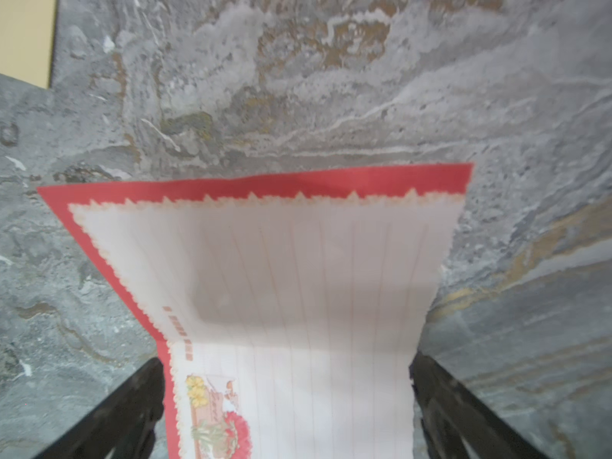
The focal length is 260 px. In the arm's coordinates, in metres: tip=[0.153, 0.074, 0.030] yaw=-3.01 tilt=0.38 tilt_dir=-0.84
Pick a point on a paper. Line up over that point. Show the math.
Paper: pixel (264, 373)
Where the gripper would land: (305, 336)
Error right in the image ≈ -0.020 m
Error up in the image ≈ -0.022 m
Image right, in the arm's axes = (cos(yaw), sin(yaw)) = (cos(-3.01), sin(-3.01)) = (-0.991, -0.131)
Image up, in the arm's axes = (-sin(yaw), cos(yaw)) = (0.131, -0.991)
Move = error right * image right + error up * image up = -0.020 * (-0.991, -0.131) + (-0.022) * (0.131, -0.991) = (0.017, 0.024) m
New position = tip + move = (0.153, 0.074) + (0.017, 0.024) = (0.170, 0.098) m
Length of the move = sqrt(0.017^2 + 0.024^2) = 0.029 m
Lined up before moving (within 0.02 m)? 0.029 >= 0.02, so no
